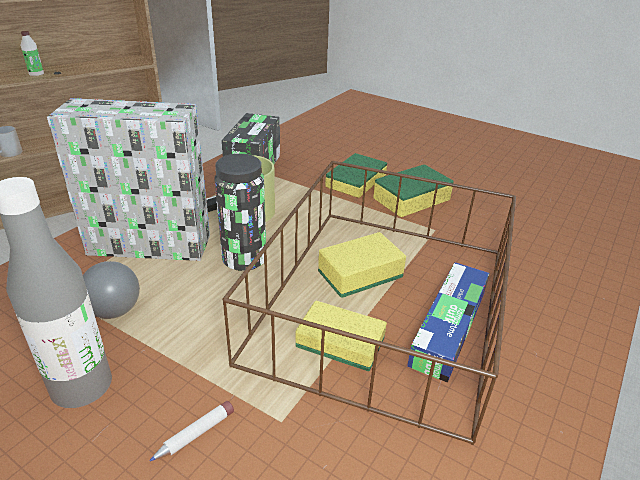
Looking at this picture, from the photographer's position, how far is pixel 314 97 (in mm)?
4001

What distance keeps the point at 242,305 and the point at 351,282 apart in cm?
18.9

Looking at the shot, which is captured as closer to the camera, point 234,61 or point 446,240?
point 446,240

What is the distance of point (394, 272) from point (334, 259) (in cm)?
8.3

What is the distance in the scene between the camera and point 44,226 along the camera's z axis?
1.381 feet

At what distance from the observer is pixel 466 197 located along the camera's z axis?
877 millimetres

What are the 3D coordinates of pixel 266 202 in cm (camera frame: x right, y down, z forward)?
(-8.0, -5.6, 77.5)

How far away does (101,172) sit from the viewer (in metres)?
0.633

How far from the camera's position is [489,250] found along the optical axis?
29.20 inches

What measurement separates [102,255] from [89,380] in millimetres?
249

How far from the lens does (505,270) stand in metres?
0.552

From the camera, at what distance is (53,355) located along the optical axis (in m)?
0.465

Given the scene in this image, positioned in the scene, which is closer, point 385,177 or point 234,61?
point 385,177

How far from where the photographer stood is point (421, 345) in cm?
54.1

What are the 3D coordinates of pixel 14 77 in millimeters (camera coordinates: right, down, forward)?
(-1298, -691, 2197)

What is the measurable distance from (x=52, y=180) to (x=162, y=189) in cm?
227.4

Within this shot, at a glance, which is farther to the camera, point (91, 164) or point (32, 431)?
point (91, 164)
